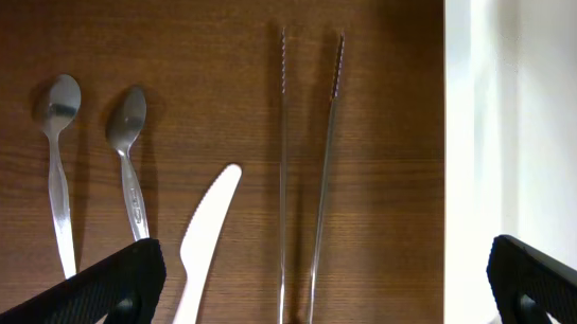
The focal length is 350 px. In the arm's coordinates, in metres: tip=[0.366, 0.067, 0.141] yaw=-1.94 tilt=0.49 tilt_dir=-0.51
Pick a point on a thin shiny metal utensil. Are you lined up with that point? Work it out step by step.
Thin shiny metal utensil: pixel (341, 49)
Where the gripper would land: (311, 188)
Offset right in the picture: about 0.020 m
Offset up in the picture: about 0.100 m
Picture right, in the arm's axes = (cos(yaw), sin(yaw)) = (cos(-1.94), sin(-1.94)) = (-0.361, -0.933)
Picture up, in the arm's axes = (-sin(yaw), cos(yaw)) = (0.933, -0.361)
Move = offset right * picture right + offset up * picture up = 0.020 * (-0.361, -0.933) + 0.100 * (0.933, -0.361) = (0.086, -0.055) m
New position = tip + move = (0.366, 0.067) + (0.086, -0.055) = (0.452, 0.012) m
Length of the move = sqrt(0.086^2 + (-0.055)^2) = 0.102 m
Lined up (within 0.02 m)? 0.102 >= 0.02, so no
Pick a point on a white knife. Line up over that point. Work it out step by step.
White knife: pixel (198, 244)
Where the gripper would land: (311, 188)
Offset right in the picture: about -0.078 m
Offset up in the picture: about -0.039 m
Picture right, in the arm's axes = (cos(yaw), sin(yaw)) = (cos(-1.94), sin(-1.94)) = (-0.361, -0.933)
Picture up, in the arm's axes = (-sin(yaw), cos(yaw)) = (0.933, -0.361)
Move = offset right * picture right + offset up * picture up = -0.078 * (-0.361, -0.933) + (-0.039) * (0.933, -0.361) = (-0.008, 0.087) m
New position = tip + move = (0.366, 0.067) + (-0.008, 0.087) = (0.358, 0.154) m
Length of the move = sqrt((-0.008)^2 + 0.087^2) = 0.087 m
Lined up already (within 0.02 m)? 0.087 >= 0.02, so no
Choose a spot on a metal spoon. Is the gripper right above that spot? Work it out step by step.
Metal spoon: pixel (128, 117)
Where the gripper would land: (311, 188)
Offset right in the picture: about -0.126 m
Offset up in the picture: about 0.049 m
Picture right, in the arm's axes = (cos(yaw), sin(yaw)) = (cos(-1.94), sin(-1.94)) = (-0.361, -0.933)
Picture up, in the arm's axes = (-sin(yaw), cos(yaw)) = (0.933, -0.361)
Move = offset right * picture right + offset up * picture up = -0.126 * (-0.361, -0.933) + 0.049 * (0.933, -0.361) = (0.091, 0.100) m
New position = tip + move = (0.366, 0.067) + (0.091, 0.100) = (0.457, 0.167) m
Length of the move = sqrt(0.091^2 + 0.100^2) = 0.135 m
Lined up (within 0.02 m)? 0.135 >= 0.02, so no
